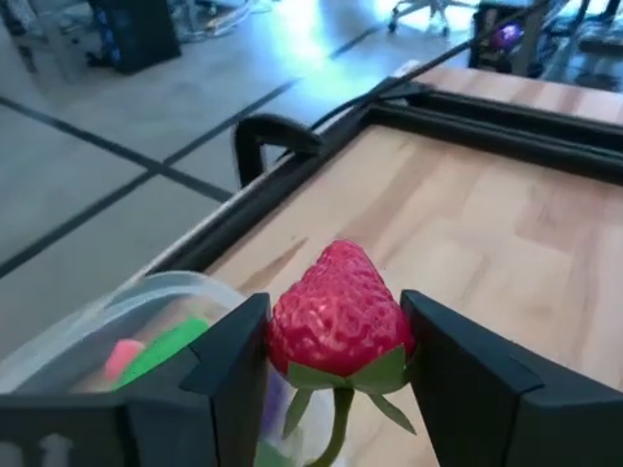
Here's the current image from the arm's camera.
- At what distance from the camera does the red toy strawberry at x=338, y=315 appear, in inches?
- Approx. 3.3 in
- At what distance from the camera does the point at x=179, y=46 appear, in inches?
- Approx. 132.2 in
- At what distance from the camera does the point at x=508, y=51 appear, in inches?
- Approx. 77.9 in
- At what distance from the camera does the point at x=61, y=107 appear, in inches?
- Approx. 105.2 in
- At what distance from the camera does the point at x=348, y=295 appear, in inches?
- Approx. 3.5 in
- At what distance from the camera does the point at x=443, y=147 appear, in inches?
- Approx. 17.2 in
